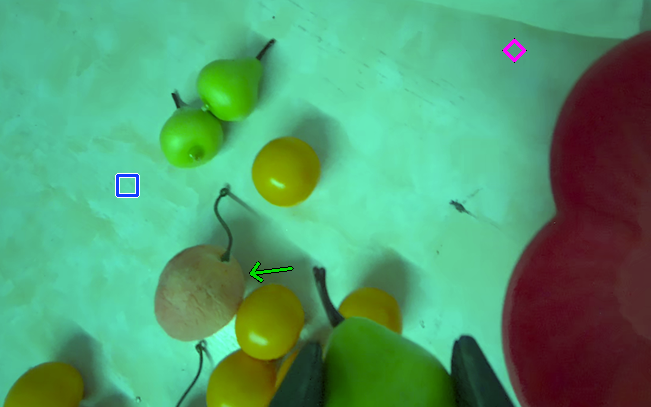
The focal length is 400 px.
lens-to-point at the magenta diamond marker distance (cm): 18.3
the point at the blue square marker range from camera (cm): 25.7
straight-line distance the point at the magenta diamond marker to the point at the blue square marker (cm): 23.0
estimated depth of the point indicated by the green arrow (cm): 23.8
